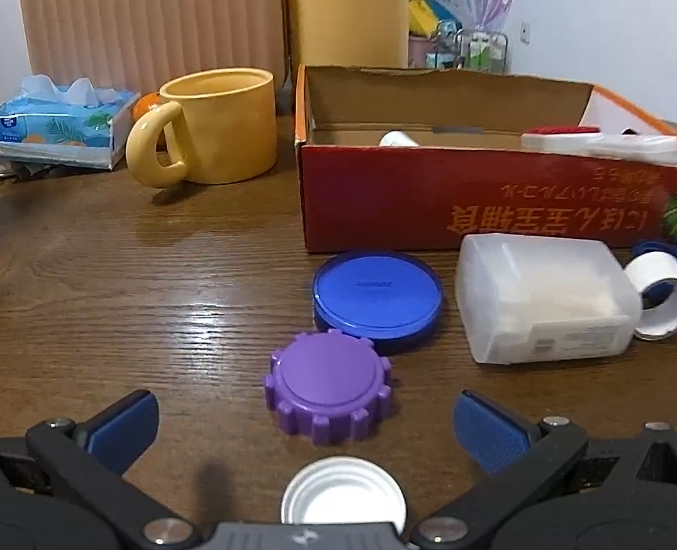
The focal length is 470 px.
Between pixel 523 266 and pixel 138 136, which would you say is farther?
pixel 138 136

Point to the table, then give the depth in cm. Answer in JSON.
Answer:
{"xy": [90, 299], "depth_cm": 25.1}

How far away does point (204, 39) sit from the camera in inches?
17.31

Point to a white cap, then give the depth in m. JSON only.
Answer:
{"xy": [342, 501], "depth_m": 0.144}

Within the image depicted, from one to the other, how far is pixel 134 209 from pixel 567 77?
1.56m

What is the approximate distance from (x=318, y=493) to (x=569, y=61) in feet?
5.51

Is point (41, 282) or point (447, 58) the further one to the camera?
point (447, 58)

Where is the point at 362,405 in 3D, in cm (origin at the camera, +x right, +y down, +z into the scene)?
(0.9, 5.0, 17.7)

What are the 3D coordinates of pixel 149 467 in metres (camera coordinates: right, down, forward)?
(-0.075, 0.078, 0.167)

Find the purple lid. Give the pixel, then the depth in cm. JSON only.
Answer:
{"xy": [331, 383], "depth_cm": 18.4}

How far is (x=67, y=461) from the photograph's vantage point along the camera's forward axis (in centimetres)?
7.2

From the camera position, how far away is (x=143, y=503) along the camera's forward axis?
0.209 feet

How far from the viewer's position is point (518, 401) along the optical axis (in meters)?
0.20

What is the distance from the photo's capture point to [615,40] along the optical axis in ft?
3.55

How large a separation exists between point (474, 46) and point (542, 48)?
0.36 meters

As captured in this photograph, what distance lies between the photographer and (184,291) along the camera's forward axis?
0.26 metres

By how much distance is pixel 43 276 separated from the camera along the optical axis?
26.8 centimetres

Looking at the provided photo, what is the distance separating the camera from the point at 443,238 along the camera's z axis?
28.3 cm

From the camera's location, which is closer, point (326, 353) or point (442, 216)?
point (326, 353)

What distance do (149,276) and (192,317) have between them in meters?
0.05
